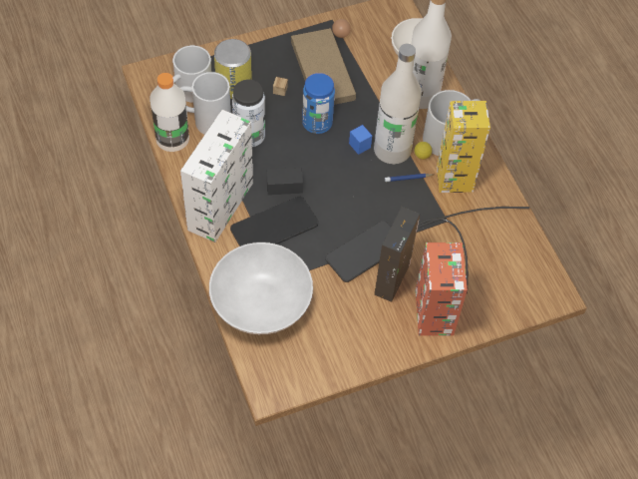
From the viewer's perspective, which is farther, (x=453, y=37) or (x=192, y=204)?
(x=453, y=37)

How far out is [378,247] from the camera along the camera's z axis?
2.173 meters

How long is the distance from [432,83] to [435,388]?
0.876 m

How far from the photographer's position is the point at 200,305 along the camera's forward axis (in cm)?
293.8

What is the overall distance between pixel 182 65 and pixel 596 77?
59.91 inches

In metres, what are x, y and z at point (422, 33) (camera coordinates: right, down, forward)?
(0.200, -0.398, 2.201)

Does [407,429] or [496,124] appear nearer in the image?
[407,429]

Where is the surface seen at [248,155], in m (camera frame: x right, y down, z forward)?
(-0.133, -0.159, 2.149)

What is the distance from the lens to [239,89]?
7.178ft

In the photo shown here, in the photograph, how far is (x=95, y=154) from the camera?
317.7cm

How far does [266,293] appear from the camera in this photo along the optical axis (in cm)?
211.7

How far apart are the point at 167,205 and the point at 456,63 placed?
0.974 meters

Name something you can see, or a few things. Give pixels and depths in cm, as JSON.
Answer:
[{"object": "box", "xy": [441, 288], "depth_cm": 194.4}]

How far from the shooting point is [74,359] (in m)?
2.846

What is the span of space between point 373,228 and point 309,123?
0.264 metres

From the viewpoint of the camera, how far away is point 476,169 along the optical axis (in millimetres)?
2193

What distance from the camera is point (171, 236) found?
3.046 metres
